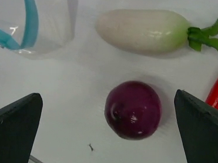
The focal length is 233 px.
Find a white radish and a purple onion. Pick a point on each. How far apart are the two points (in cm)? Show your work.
White radish: pixel (144, 30), depth ≈ 28.1 cm
Purple onion: pixel (132, 109), depth ≈ 27.7 cm
Gap in the image plane ≈ 9.6 cm
Depth gap = 28.1 - 27.7 = 0.4 cm
Distance = √(gap in the image plane² + depth gap²) = √(9.6² + 0.4²) = 9.6 cm
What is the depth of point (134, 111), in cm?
27.7
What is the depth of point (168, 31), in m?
0.269
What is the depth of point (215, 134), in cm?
9.1
